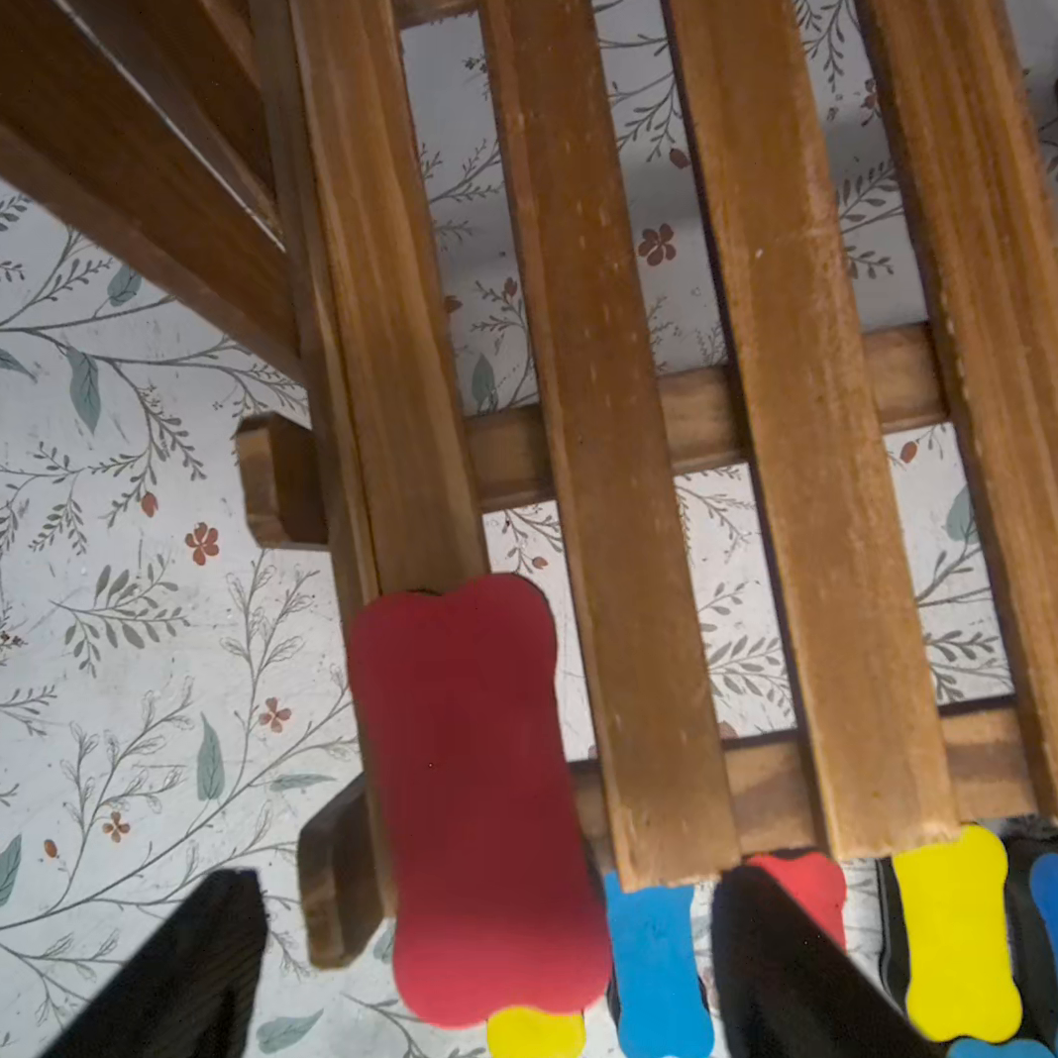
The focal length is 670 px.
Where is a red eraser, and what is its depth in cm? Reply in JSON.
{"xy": [500, 939], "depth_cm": 10.8}
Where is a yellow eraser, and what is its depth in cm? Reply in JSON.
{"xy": [963, 998], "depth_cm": 23.7}
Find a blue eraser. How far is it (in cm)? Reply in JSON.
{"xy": [666, 1026], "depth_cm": 24.9}
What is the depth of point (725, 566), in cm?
27.5
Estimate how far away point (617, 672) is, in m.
0.132
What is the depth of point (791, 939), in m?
0.077
